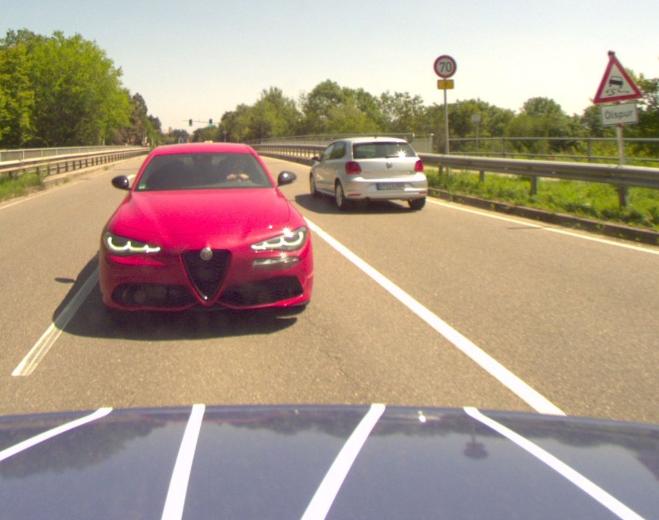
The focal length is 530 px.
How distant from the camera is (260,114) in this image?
69194mm

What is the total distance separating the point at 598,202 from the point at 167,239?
9058 mm

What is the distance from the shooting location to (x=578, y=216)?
980 cm

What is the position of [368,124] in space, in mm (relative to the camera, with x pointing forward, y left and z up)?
(65408, -4426, 16324)

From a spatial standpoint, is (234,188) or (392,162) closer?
(234,188)

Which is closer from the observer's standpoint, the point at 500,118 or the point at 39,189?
the point at 39,189

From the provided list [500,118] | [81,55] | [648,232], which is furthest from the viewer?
[500,118]

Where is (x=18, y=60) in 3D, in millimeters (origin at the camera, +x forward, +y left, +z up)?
(44814, 30695, 19078)

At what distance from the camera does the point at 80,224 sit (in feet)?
31.9

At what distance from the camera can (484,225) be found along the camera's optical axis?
1021 cm

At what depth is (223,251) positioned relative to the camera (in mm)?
4165

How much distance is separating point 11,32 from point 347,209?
68383 millimetres

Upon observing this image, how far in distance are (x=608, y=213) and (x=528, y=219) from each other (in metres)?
1.11

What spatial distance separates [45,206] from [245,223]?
9837mm

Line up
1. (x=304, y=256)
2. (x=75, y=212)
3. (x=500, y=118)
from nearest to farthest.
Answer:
1. (x=304, y=256)
2. (x=75, y=212)
3. (x=500, y=118)

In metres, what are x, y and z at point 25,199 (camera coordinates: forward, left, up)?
(13.36, 8.44, 1.47)

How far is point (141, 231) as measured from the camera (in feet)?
14.0

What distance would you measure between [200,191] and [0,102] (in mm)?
49409

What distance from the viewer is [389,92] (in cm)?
7397

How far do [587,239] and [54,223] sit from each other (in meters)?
9.14

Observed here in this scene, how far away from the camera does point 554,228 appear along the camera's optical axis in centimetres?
970

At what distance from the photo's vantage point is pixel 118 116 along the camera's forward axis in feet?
184

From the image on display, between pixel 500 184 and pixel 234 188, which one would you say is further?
pixel 500 184
